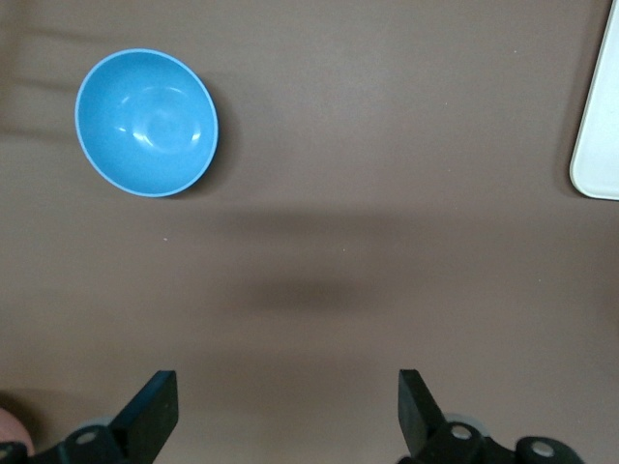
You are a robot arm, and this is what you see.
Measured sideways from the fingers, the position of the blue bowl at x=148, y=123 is 16.0 centimeters to the left.
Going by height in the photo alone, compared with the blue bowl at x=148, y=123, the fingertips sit lower.
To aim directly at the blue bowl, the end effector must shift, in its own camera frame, up.
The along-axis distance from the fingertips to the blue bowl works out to 23.6 centimeters.
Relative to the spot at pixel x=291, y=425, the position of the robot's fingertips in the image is higher.
